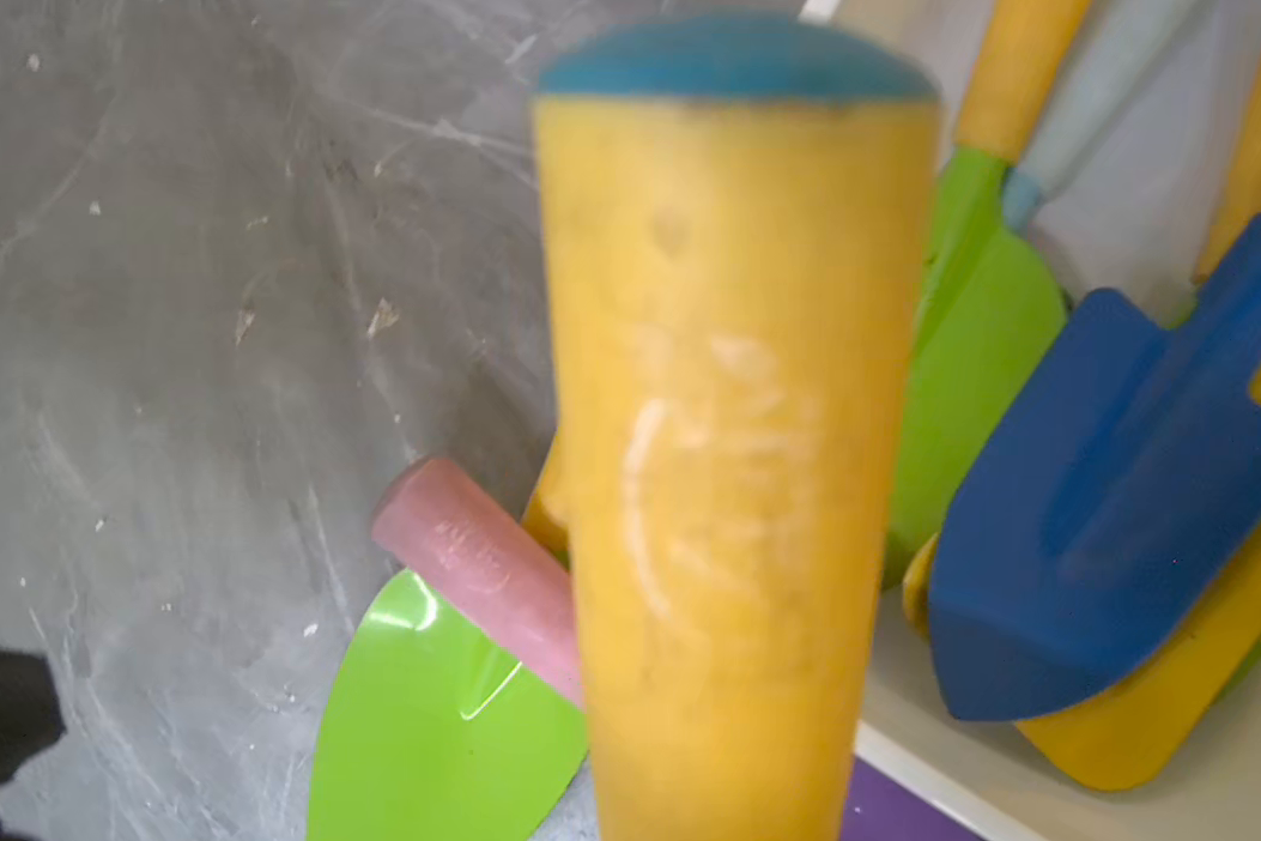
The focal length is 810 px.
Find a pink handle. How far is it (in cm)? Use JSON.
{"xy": [437, 520], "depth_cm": 19.7}
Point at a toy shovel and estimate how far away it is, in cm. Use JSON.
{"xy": [1132, 470], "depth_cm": 18.5}
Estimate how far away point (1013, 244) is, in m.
0.199
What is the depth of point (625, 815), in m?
0.068
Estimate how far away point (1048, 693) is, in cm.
18.8
